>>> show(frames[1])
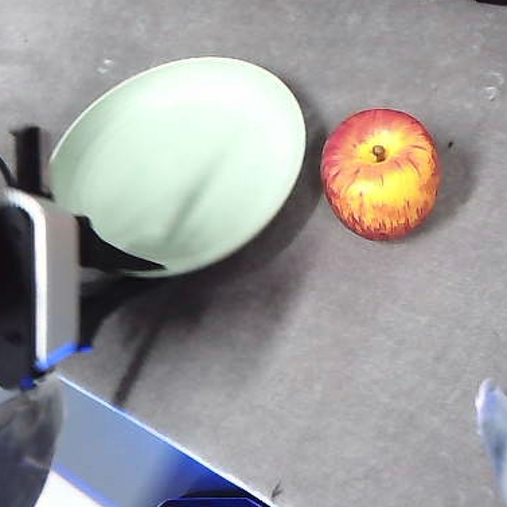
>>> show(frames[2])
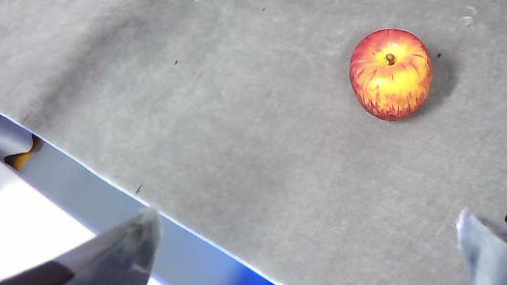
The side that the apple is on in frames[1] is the right.
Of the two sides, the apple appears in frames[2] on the right.
